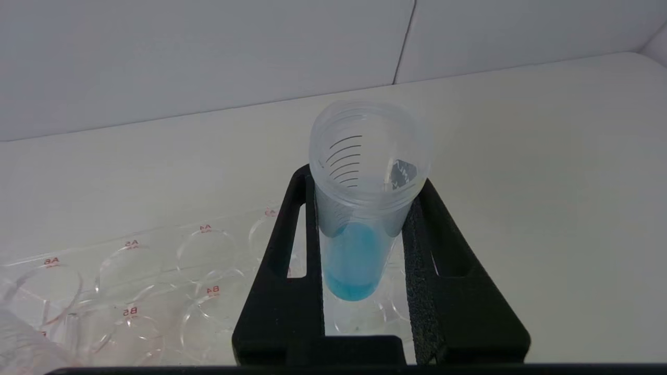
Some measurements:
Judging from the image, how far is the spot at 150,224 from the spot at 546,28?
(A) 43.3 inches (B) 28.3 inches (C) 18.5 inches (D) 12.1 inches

(C)

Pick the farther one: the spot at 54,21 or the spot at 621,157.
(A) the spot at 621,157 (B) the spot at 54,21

(A)

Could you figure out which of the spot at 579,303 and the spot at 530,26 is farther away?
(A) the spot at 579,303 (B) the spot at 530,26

(B)

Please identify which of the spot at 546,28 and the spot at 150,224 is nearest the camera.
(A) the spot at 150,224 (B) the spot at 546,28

(A)

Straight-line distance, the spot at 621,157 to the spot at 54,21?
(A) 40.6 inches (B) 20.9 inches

(B)

